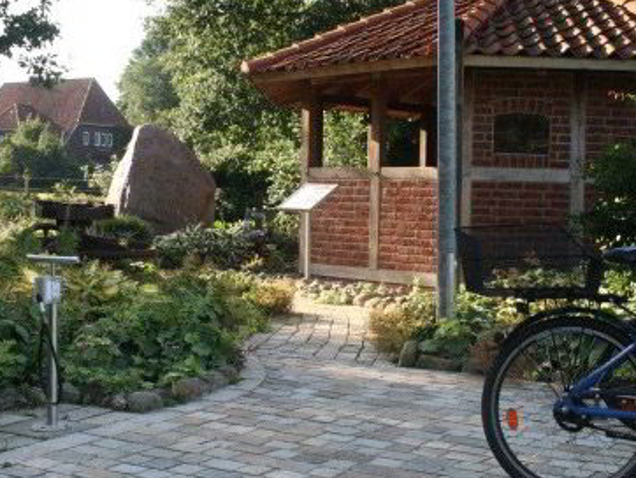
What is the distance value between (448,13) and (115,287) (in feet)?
12.3

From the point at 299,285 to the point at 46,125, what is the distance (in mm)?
43678

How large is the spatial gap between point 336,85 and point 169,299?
22.4 feet

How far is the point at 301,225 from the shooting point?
1516 cm

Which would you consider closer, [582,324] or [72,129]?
[582,324]

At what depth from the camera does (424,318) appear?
939 cm

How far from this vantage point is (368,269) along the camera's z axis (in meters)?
13.7

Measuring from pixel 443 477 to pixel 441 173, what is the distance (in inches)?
176

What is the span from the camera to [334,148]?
22.6m

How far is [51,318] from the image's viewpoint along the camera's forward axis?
6.01 meters

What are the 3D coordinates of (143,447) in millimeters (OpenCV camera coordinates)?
(-918, 1092, 5623)

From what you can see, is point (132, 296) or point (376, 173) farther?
point (376, 173)

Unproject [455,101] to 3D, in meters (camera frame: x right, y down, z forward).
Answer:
(1.19, -1.20, 9.38)

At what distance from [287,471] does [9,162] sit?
49333mm

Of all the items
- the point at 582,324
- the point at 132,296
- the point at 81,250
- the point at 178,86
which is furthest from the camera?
the point at 178,86

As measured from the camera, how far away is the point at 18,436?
18.9 feet

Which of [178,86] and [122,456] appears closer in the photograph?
[122,456]

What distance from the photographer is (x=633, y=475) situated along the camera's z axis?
4830mm

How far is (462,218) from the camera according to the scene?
495 inches

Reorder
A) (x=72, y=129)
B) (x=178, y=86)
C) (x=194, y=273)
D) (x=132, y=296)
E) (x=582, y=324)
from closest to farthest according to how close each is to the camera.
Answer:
(x=582, y=324), (x=132, y=296), (x=194, y=273), (x=178, y=86), (x=72, y=129)

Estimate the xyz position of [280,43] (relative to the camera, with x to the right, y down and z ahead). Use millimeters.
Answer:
(-761, -3933, 21549)

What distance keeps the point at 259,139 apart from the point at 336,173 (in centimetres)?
1019

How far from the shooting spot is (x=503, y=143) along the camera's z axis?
1294 centimetres
